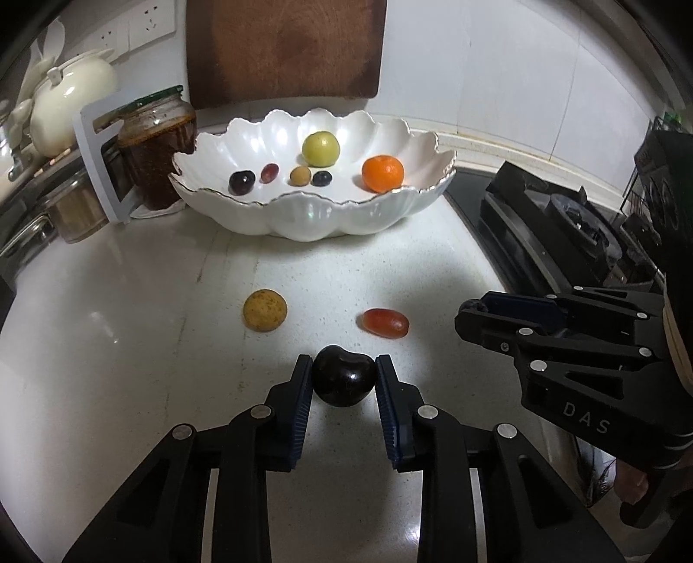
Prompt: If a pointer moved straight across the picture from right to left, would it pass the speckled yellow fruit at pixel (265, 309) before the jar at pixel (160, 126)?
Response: yes

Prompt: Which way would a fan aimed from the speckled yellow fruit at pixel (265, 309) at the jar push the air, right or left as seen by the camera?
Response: left

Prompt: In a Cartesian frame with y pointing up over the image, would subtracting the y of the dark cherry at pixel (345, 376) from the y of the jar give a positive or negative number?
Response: positive

